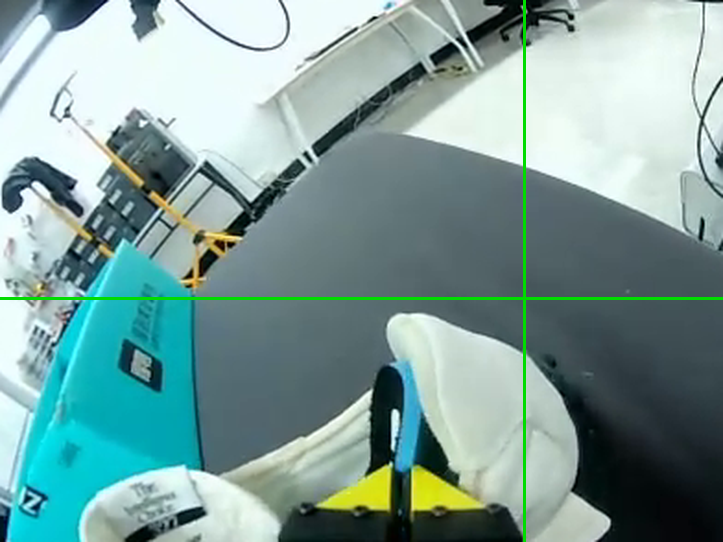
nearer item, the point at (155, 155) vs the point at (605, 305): point at (605, 305)
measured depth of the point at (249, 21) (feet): 8
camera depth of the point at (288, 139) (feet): 10
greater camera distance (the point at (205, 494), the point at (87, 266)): point at (87, 266)
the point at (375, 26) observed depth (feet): 8
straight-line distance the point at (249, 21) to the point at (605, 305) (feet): 10
